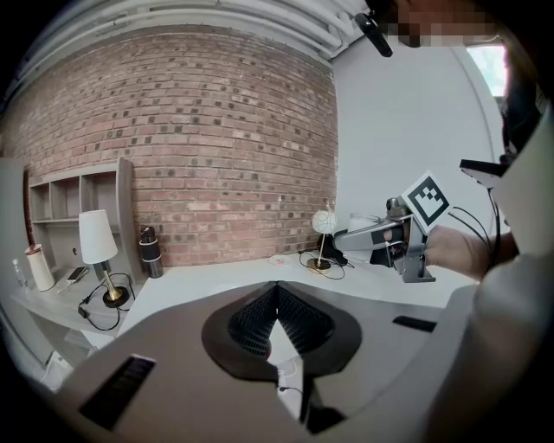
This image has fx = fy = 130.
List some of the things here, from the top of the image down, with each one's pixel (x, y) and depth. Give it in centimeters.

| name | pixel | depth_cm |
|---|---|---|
| white paper towel roll | [357, 221] | 20.8 |
| white table lamp | [324, 222] | 61.8 |

